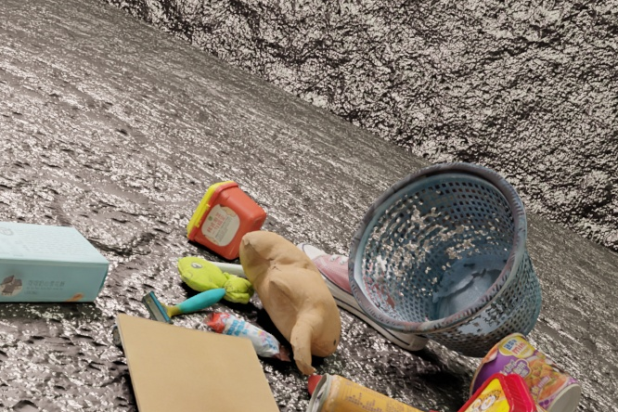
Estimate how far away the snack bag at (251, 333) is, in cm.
94.1
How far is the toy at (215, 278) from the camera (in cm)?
103.9
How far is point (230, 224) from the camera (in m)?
1.13
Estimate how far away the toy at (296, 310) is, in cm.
99.2
